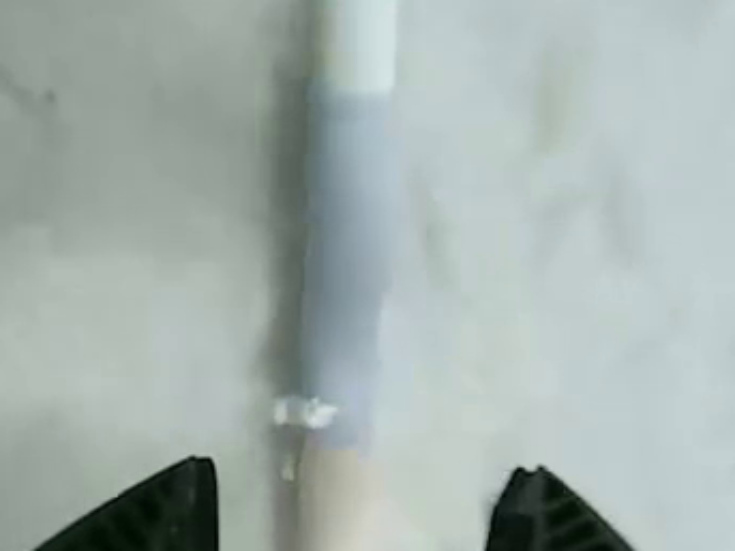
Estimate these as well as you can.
Depth estimate for the surface at (541, 404), please. Answer: 165 millimetres
Compute the depth of the pen at (339, 275) in camera coordinates. Answer: 154 millimetres
How far back from the lens is the surface at (406, 18)? Answer: 141 millimetres
Let me know the depth of the surface at (581, 341). Answer: 162 millimetres
How far is the surface at (41, 419) from the pen at (339, 275)? Answer: 57 millimetres
Estimate the camera's range to the surface at (41, 419). Answer: 159 millimetres
Distance between the surface at (581, 341) and the surface at (594, 462) please Answer: 24 millimetres
How distant is the surface at (601, 213) from the surface at (406, 18)? Answer: 42 millimetres
